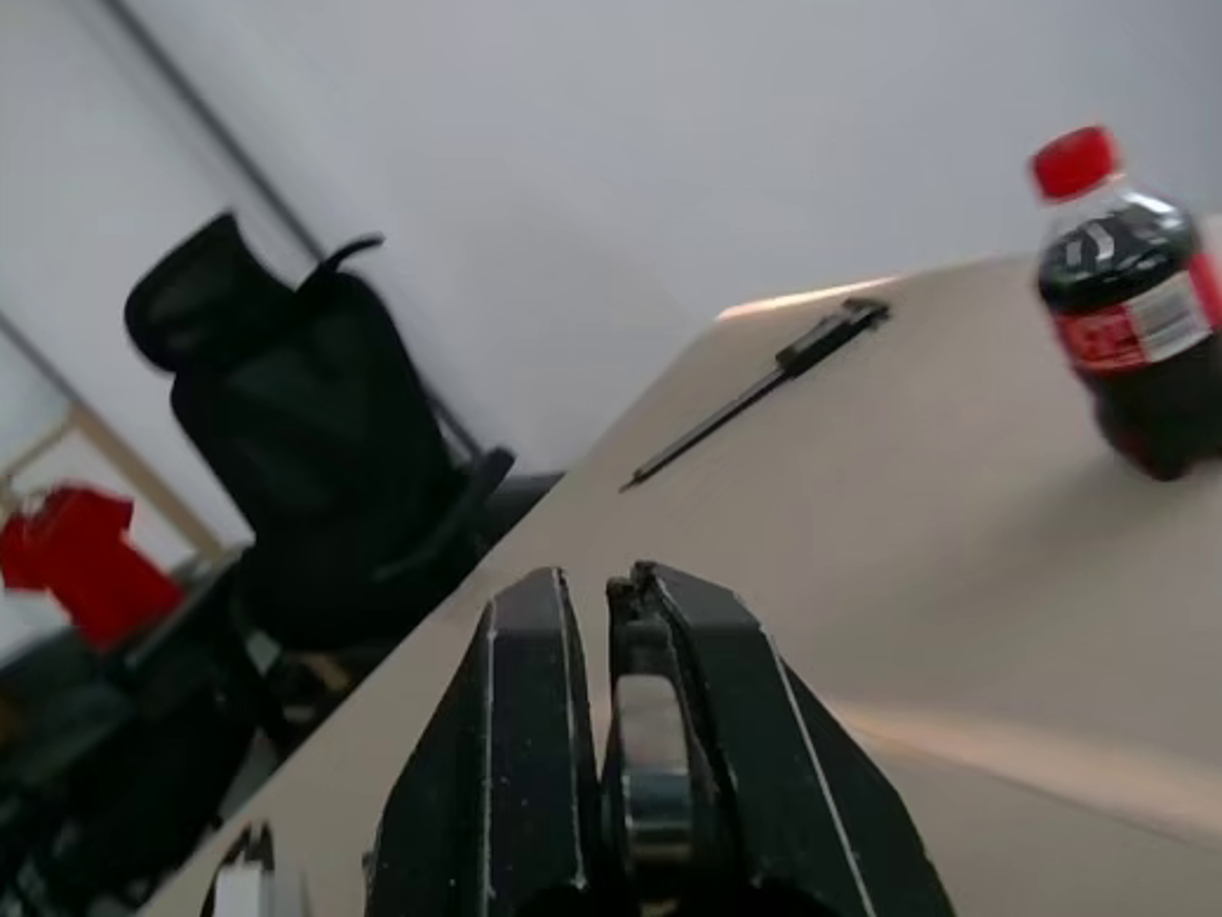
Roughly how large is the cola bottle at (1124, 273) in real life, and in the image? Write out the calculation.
True size ~ 14.5 cm
Opposite edges: (1066, 134), (1202, 459)
Size in the image = sqrt((1202 - 1066)**2 + (459 - 134)**2) = 352 px
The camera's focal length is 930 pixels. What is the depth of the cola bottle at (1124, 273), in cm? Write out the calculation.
Distance from the camera = focal length * true size / size in the image = 930 * 14.5 / 352 = 38.3 cm
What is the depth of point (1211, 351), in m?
0.354
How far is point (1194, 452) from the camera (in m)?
0.377
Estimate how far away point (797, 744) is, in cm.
6.8
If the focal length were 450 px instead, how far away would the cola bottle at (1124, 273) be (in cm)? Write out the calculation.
Distance from the camera = focal length * true size / size in the image = 450 * 14.5 / 352 = 18.5 cm
